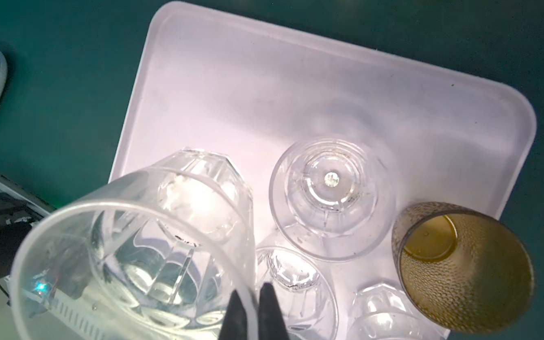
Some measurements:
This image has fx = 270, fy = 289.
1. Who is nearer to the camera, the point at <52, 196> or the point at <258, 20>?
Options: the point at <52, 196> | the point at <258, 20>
the point at <258, 20>
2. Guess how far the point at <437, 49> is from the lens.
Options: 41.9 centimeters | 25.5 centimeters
25.5 centimeters
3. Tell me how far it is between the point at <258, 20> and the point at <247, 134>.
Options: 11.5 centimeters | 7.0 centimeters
11.5 centimeters
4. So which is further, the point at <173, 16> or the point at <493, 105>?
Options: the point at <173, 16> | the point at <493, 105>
the point at <173, 16>
